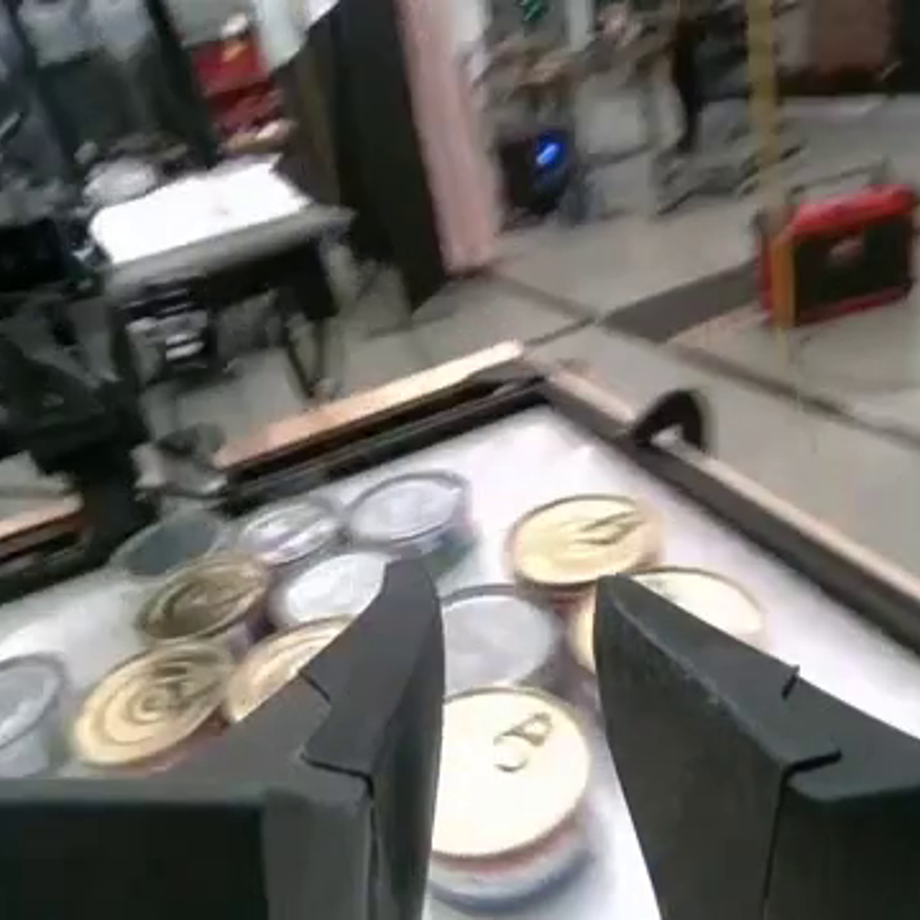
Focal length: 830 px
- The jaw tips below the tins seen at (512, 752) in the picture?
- No.
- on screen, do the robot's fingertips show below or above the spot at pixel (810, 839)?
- Above.
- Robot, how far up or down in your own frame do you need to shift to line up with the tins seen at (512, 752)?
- 18.0 cm down.
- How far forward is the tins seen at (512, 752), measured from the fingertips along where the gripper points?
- Roughly 18.6 cm.
